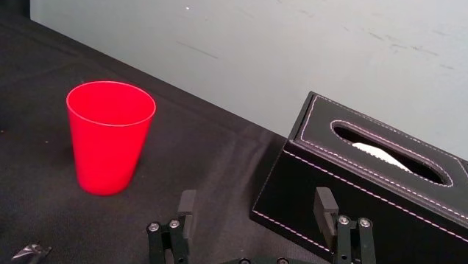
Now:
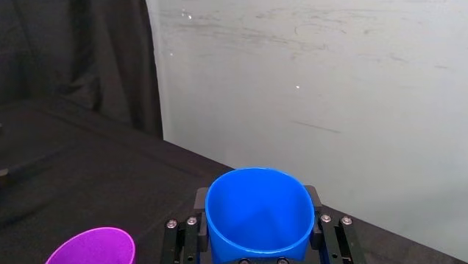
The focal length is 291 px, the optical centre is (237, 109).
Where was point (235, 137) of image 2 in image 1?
[117, 51]
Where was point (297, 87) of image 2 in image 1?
[187, 8]
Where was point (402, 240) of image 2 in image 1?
[243, 120]
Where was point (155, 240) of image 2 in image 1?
[12, 92]
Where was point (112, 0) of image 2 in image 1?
out of view
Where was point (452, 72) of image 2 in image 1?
[309, 18]
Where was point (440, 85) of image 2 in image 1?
[299, 27]
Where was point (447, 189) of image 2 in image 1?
[289, 114]
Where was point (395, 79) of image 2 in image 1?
[269, 15]
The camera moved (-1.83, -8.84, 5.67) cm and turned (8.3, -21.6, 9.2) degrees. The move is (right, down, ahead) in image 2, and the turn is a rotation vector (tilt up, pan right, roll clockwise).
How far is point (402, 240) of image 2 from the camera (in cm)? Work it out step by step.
Same point in image 1: (243, 120)
Lens distortion: small
Without the rotation = (243, 120) rotated by (-8.3, 21.6, -9.2) degrees = (366, 155)
Parallax in y = 155 - 240 = -85 px
Pixels from centre = 155 - 109 = 46 px
Depth = (focal length × move down - pixels from centre × move ahead) / parallax = (291 × (-8.84) - 46 × 5.67) / (-85) = (-2572.44 - 260.82) / (-85) = -2833.26 / (-85) = 33.3 cm
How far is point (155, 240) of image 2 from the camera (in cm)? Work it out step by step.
Same point in image 1: (12, 92)
Lens distortion: small
Without the rotation = (12, 92) rotated by (-8.3, 21.6, -9.2) degrees = (155, 156)
Parallax in y = 156 - 240 = -84 px
Pixels from centre = 156 - 109 = 47 px
Depth = (focal length × move down - pixels from centre × move ahead) / parallax = (291 × (-8.84) - 47 × 5.67) / (-84) = (-2572.44 - 266.49) / (-84) = -2838.93 / (-84) = 33.8 cm
